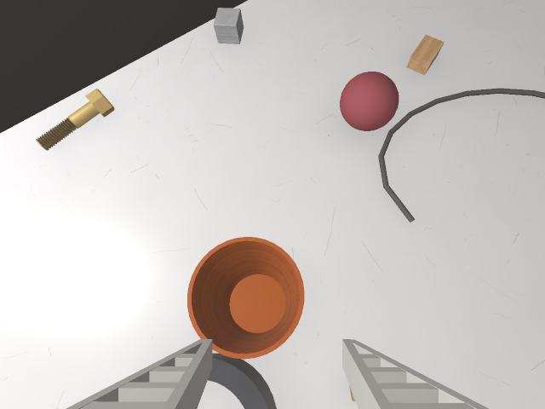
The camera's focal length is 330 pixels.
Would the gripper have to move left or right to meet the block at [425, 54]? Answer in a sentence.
With respect to the fingers, the block at [425, 54] is located on the right.

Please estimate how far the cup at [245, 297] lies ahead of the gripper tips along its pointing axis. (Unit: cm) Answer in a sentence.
The cup at [245, 297] lies ahead of the gripper tips, along the gripper axis, by 16.3 centimetres.

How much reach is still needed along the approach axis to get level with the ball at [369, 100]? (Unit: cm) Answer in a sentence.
Looking down the gripper's axis, the fingertips are behind the ball at [369, 100] by 17.3 centimetres.

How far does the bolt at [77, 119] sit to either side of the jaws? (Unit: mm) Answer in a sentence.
The off-center distance of the bolt at [77, 119] from the gripper centerline is 218 millimetres left.

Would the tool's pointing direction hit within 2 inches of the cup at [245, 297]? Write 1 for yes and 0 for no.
1

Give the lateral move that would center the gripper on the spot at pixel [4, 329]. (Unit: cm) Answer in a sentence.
Taken left-right from the claw, the spot at pixel [4, 329] is located 25.0 centimetres left.

